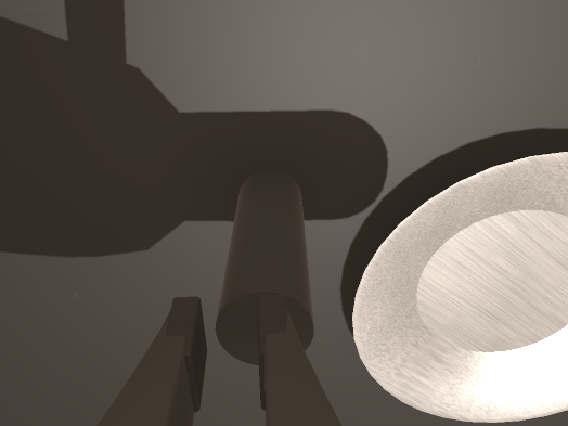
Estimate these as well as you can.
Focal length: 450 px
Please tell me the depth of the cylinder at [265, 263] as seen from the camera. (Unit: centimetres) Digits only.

12.9

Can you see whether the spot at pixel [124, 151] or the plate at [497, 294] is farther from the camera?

plate at [497, 294]

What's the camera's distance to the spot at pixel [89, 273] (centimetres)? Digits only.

21.5

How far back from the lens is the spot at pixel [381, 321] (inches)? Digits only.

8.3

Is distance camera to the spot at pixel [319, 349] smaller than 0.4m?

Yes

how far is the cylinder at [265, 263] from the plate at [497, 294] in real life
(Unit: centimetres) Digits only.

14.0

